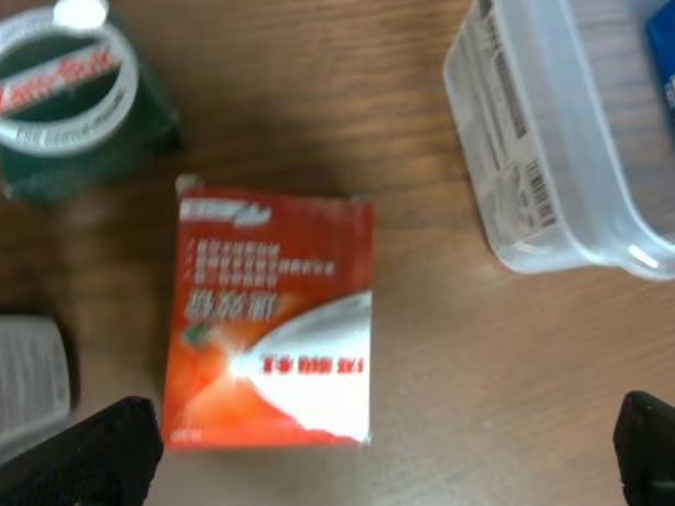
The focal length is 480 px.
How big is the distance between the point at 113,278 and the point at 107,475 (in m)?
0.13

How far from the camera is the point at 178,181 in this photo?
189mm

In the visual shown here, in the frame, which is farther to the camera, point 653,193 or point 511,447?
point 653,193

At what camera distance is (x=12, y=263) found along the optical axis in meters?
0.20

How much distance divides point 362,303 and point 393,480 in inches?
3.17

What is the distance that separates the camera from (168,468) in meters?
0.19

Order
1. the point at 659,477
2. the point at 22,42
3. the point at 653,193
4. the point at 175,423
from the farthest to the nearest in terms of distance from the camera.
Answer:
the point at 653,193 > the point at 22,42 > the point at 175,423 > the point at 659,477

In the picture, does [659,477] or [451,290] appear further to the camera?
[451,290]

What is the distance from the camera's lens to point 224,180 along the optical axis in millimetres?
211

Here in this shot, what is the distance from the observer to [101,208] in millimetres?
204

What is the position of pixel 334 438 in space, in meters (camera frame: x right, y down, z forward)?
(-0.001, 0.063, 0.166)

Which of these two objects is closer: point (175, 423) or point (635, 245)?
point (635, 245)

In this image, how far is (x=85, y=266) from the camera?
20.0 cm

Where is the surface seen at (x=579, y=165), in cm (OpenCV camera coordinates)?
(6.3, -2.3, 12.1)

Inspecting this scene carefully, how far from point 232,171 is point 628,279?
191 millimetres

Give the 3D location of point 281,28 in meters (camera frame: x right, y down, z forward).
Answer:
(-0.026, -0.104, 0.224)

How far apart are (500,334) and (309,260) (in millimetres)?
98

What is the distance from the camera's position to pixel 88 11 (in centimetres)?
18.7

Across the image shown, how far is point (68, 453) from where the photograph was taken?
7.3 centimetres

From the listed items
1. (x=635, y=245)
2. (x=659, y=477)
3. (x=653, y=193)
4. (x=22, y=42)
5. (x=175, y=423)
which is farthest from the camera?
(x=653, y=193)

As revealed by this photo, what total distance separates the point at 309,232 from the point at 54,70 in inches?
4.31

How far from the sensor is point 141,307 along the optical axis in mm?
199

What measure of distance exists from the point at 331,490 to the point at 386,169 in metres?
0.14
